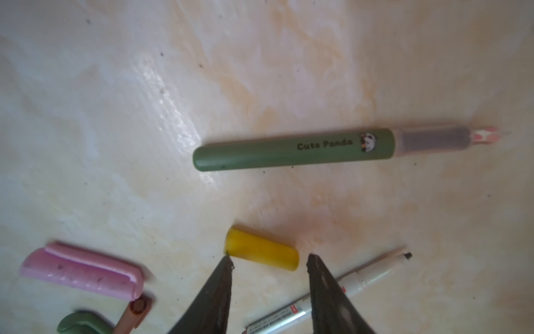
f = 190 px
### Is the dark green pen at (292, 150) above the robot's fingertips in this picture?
Yes.

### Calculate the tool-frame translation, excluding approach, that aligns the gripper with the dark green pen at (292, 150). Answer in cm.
The gripper should go 1.0 centimetres to the right and 5.7 centimetres up.

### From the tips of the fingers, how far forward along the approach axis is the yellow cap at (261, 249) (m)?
0.008 metres in the pointing direction.

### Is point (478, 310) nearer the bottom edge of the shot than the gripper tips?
Yes.

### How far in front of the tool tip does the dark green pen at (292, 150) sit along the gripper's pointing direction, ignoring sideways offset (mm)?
That'd be 6 millimetres.

